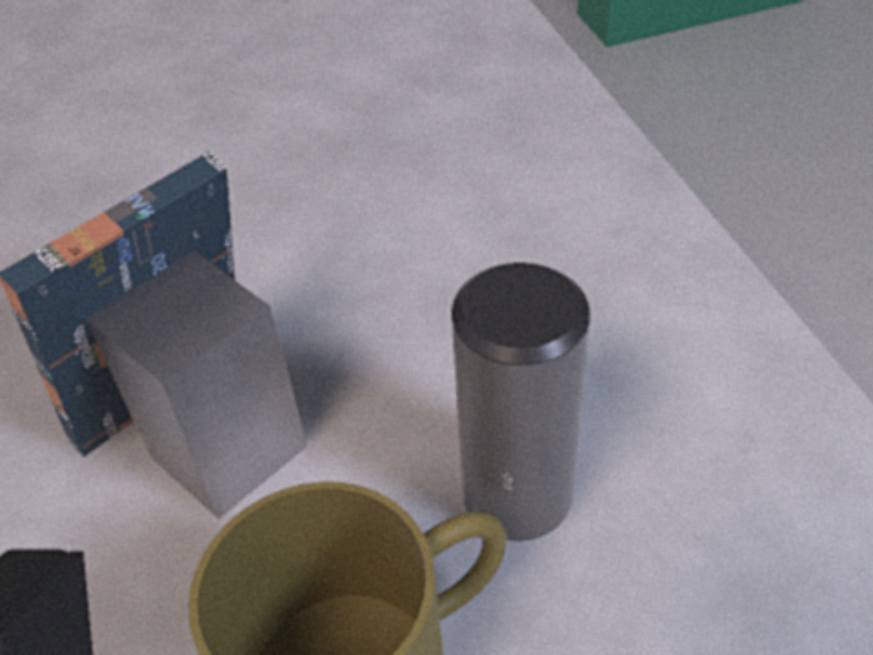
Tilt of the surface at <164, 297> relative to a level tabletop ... 0 degrees
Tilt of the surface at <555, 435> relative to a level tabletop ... 90 degrees
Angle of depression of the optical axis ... 48 degrees
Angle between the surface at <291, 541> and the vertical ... 0 degrees
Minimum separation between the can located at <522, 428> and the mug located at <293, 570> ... 2 cm
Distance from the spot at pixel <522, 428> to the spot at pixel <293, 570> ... 11 cm
